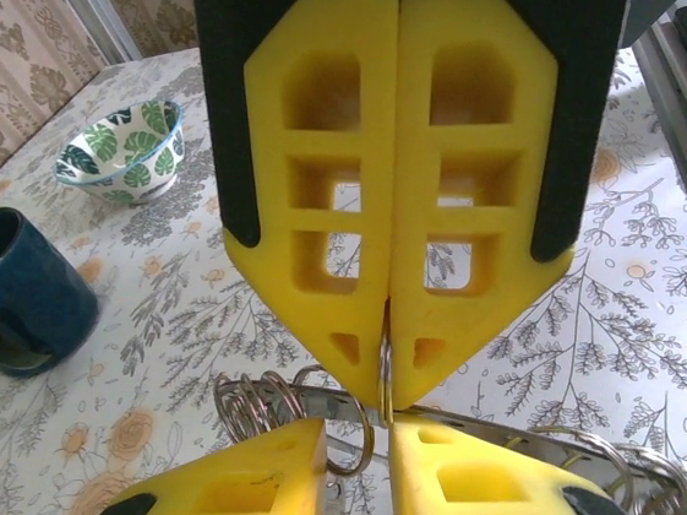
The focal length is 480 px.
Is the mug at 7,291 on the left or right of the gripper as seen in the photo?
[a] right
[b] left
[b] left
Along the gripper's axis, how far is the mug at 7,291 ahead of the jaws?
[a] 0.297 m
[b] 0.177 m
[b] 0.177 m
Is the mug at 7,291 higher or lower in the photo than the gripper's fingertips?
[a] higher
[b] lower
[a] higher
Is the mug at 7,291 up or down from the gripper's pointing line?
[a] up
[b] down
[b] down
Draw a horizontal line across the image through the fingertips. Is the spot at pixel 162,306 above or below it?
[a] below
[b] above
[b] above
